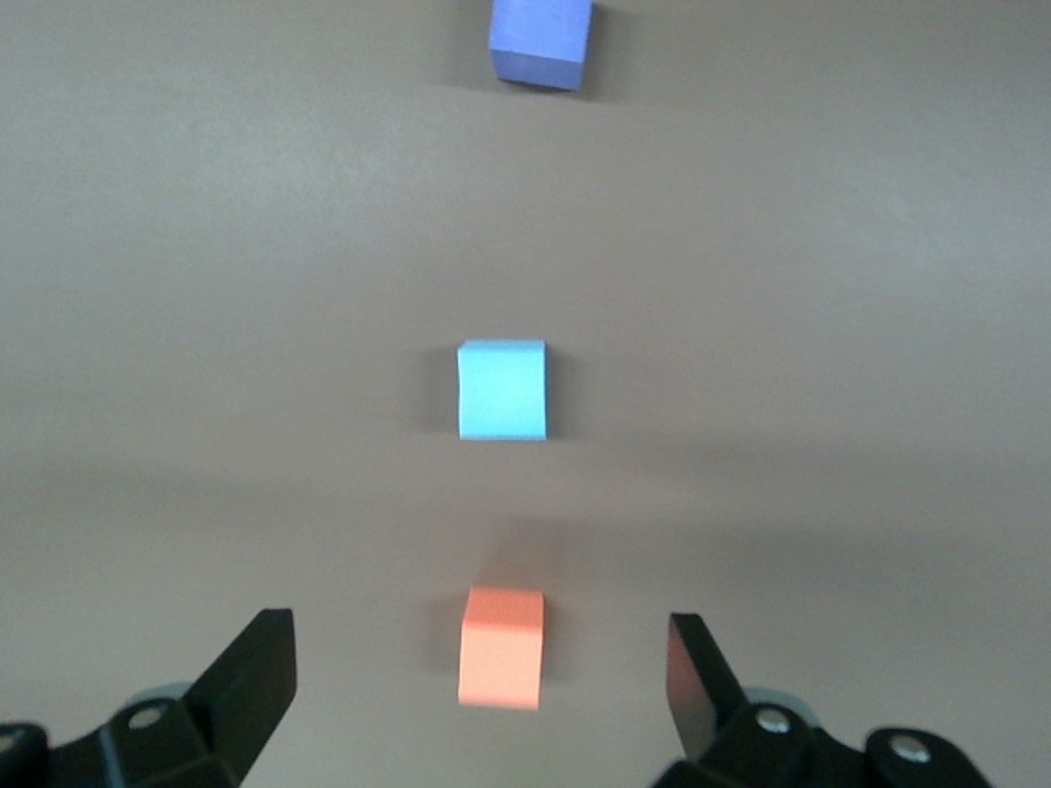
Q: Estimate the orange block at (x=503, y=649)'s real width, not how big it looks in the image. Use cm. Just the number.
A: 6.1
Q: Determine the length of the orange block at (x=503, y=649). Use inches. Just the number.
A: 3.5
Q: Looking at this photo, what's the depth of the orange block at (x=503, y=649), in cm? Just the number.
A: 46.9
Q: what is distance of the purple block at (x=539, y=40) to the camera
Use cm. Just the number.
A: 38.9
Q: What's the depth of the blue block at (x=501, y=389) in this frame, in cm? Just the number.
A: 43.6
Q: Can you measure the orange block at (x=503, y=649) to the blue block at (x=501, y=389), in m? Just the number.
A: 0.195
